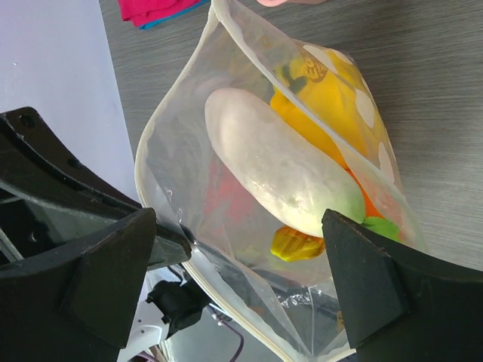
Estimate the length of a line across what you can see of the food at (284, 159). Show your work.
True span ≈ 4.0 cm
Opposite edges: (254, 196), (302, 138)
Span in the image = √((302 - 254)² + (196 - 138)²) = 75 px
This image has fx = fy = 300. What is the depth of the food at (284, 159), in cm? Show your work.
Distance from the camera = focal length · true span / span in the image = 300 · 4.0 / 75 = 16.0 cm
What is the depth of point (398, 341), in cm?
7.8
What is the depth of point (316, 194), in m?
0.149
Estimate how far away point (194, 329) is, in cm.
76.4
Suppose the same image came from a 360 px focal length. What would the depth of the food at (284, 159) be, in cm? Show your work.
Distance from the camera = focal length · true span / span in the image = 360 · 4.0 / 75 = 19.2 cm
